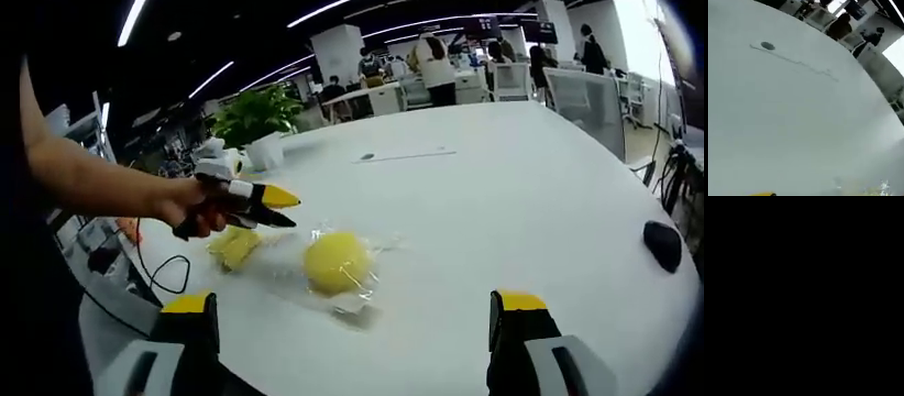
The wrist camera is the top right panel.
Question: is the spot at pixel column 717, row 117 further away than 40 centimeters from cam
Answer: no

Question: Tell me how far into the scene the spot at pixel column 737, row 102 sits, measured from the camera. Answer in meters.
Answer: About 0.188 meters from the camera.

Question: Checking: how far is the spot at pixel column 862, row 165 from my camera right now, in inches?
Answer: 9.2 inches or so.

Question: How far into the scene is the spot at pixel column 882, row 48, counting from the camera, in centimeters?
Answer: 467.1 centimeters, roughly.

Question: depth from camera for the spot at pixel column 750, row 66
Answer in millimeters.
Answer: About 256 millimeters.

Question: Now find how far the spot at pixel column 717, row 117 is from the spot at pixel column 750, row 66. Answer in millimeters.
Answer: roughly 128 millimeters

